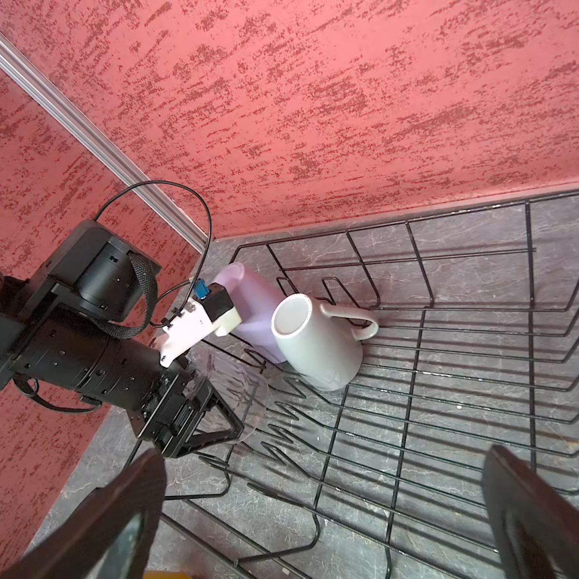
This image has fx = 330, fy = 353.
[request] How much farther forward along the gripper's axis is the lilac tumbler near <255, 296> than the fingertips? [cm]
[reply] 29.0 centimetres more.
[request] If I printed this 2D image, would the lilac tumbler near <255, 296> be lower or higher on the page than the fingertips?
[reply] The lilac tumbler near <255, 296> is higher in the 2D image.
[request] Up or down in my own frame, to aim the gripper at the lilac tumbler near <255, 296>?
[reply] It's down.
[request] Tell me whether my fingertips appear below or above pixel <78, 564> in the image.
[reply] The fingertips appear above pixel <78, 564> in the image.
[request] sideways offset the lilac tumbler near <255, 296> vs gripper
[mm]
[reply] 82 millimetres left, approximately.
